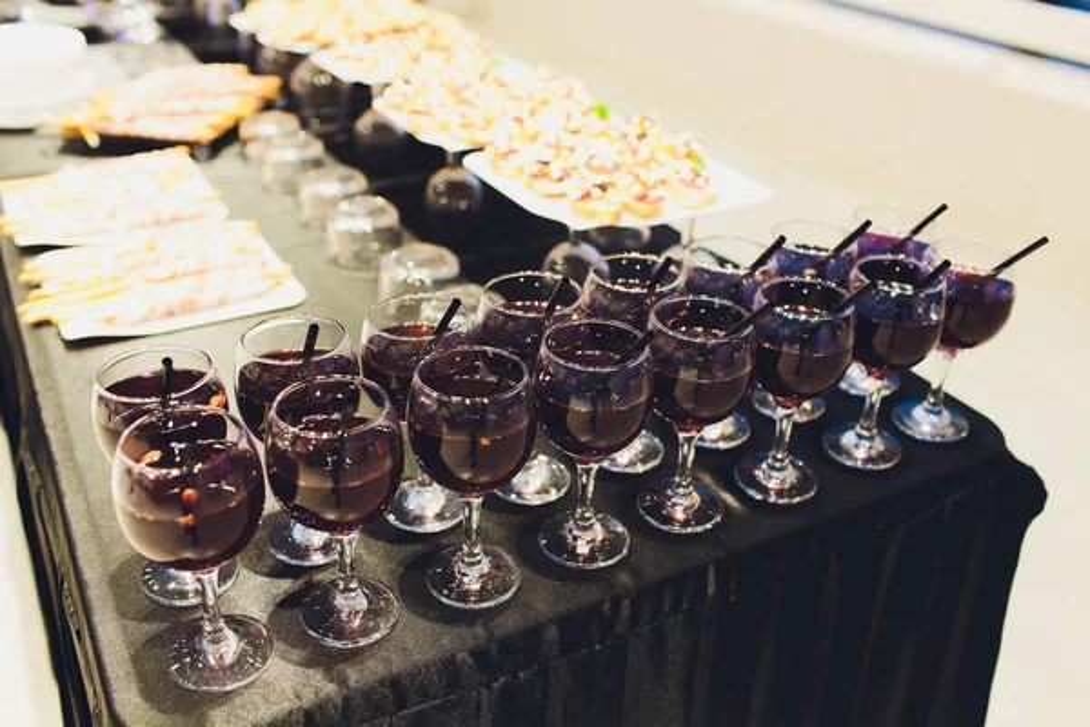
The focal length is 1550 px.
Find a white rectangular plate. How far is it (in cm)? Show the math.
Pixel: (673, 213)
Edge pixels: (462, 162), (767, 199)
Apparent size = sqrt((767 - 462)^2 + (199 - 162)^2) = 307 px
Actual size ≈ 26.0 cm
Distance = focal length * actual size / apparent size = 1550 * 26.0 / 307 = 131.3 cm
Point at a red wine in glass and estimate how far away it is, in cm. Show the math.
Pixel: (471, 458)
Edge pixels: (471, 346), (473, 607)
Apparent size = sqrt((473 - 471)^2 + (607 - 346)^2) = 261 px
Actual size ≈ 14.1 cm
Distance = focal length * actual size / apparent size = 1550 * 14.1 / 261 = 83.7 cm
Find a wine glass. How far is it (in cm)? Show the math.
Pixel: (197, 527)
Edge pixels: (171, 408), (226, 691)
Apparent size = sqrt((226 - 171)^2 + (691 - 408)^2) = 288 px
Actual size ≈ 14.6 cm
Distance = focal length * actual size / apparent size = 1550 * 14.6 / 288 = 78.6 cm
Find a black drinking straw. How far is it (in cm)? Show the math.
Pixel: (340, 449)
Edge pixels: (335, 506), (347, 398)
Apparent size = sqrt((347 - 335)^2 + (506 - 398)^2) = 109 px
Actual size ≈ 5.5 cm
Distance = focal length * actual size / apparent size = 1550 * 5.5 / 109 = 78.2 cm
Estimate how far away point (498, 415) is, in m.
0.82
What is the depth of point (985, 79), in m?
1.69
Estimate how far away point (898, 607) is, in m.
1.06
